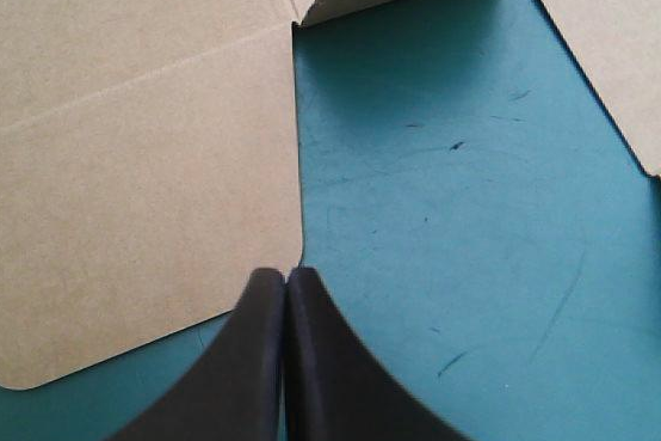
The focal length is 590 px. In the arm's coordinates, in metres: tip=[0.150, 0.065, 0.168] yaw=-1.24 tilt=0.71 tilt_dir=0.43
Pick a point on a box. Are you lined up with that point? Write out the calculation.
Box: pixel (102, 135)
Going straight down, the gripper lands at: (300, 334)
Gap right in the picture ≈ -0.078 m
Gap up in the picture ≈ 0.073 m
Picture right, in the arm's axes = (cos(yaw), sin(yaw)) = (cos(-1.24), sin(-1.24)) = (0.325, -0.946)
Picture up, in the arm's axes = (-sin(yaw), cos(yaw)) = (0.946, 0.325)
Move = gap right × picture right + gap up × picture up = -0.078 × (0.325, -0.946) + 0.073 × (0.946, 0.325) = (0.044, 0.098) m
Goal = tip + move = (0.150, 0.065) + (0.044, 0.098) = (0.194, 0.163) m
Distance to move = √(0.044² + 0.098²) = 0.107 m
Lined up (within 0.02 m)? 0.107 ≥ 0.02, so no
